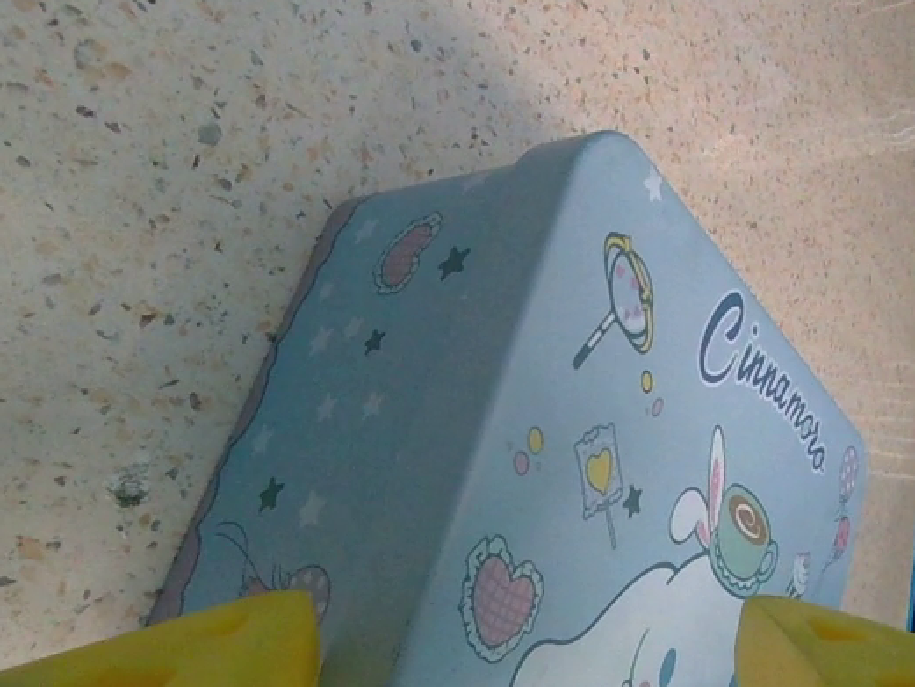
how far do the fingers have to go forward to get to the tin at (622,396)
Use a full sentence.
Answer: In the gripper's forward direction, the gap from the tips to the tin at (622,396) measures 3.6 centimetres.
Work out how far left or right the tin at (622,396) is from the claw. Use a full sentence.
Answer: To line the gripper up with the tin at (622,396), it needs to move 1.6 centimetres to the right.
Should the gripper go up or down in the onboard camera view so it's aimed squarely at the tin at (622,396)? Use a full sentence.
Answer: To face the tin at (622,396) head-on, the arm should shift in its camera frame up.
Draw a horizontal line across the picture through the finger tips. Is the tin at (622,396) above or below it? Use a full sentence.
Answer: In the picture, the tin at (622,396) is above the finger tips.
